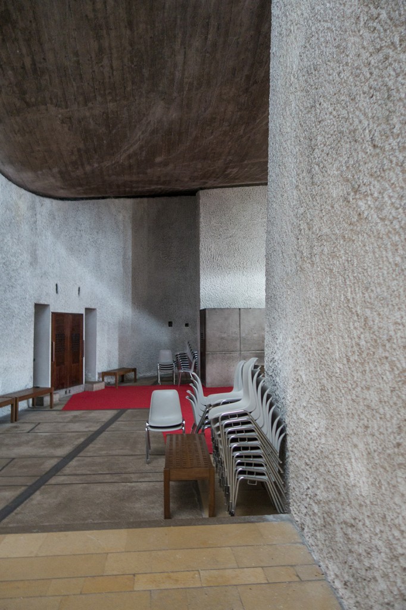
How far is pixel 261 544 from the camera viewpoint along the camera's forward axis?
2.14m

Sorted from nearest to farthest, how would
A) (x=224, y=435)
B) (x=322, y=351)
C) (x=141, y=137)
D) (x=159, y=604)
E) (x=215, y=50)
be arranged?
(x=159, y=604)
(x=322, y=351)
(x=224, y=435)
(x=215, y=50)
(x=141, y=137)

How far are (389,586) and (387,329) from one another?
788mm

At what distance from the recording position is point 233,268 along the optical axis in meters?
9.57

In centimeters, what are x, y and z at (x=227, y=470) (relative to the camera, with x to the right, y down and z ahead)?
(18, 122, 315)

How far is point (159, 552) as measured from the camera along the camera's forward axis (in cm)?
205

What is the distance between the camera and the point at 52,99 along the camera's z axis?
16.8 ft

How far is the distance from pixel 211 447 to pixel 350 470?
11.2 feet

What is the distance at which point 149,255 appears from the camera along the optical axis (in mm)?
11945

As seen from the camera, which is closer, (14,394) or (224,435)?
(224,435)

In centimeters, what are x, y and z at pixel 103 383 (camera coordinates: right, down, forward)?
(-225, 177, 970)

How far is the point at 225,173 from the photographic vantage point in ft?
25.7

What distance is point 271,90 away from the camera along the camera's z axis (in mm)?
3518

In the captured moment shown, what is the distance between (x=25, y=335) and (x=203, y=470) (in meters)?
5.36

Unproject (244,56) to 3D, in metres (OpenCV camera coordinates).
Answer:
(0.48, -2.83, 4.91)

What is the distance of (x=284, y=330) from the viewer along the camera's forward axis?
9.42 feet

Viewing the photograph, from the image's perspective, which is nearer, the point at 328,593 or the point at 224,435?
the point at 328,593

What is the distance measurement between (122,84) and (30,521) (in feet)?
15.2

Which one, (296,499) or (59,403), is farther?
(59,403)

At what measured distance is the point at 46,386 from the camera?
8.10 m

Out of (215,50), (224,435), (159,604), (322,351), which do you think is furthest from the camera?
(215,50)

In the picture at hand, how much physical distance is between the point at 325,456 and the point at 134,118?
201 inches

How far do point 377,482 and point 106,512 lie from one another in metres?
2.39
